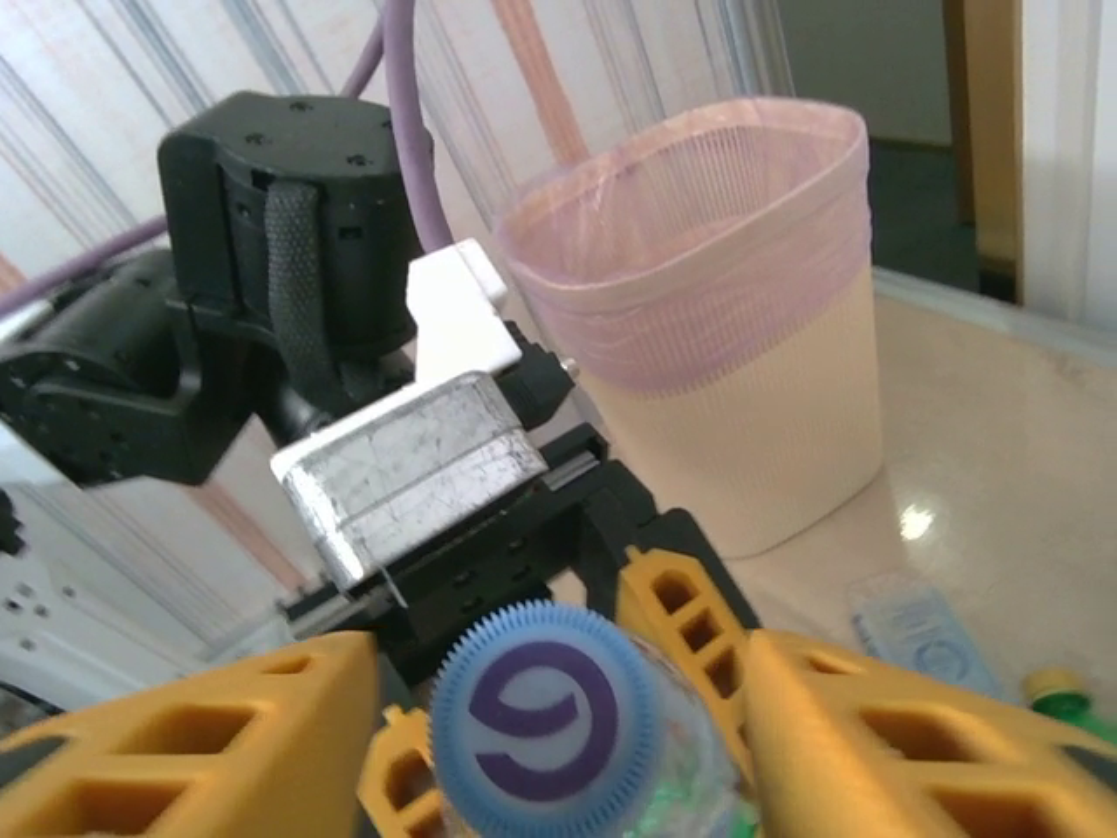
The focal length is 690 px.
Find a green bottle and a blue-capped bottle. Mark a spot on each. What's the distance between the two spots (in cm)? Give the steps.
Green bottle: at (1056, 693), depth ≈ 38.6 cm
Blue-capped bottle: at (568, 734), depth ≈ 7.8 cm
Difference in the image plane ≈ 30.8 cm
Depth difference = 38.6 − 7.8 = 30.8 cm
Straight-line distance = √(difference in the image plane² + depth difference²) = √(30.8² + 30.8²) = 43.6 cm
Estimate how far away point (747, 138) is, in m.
0.574
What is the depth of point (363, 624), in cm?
16.9
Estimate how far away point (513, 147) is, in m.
0.717
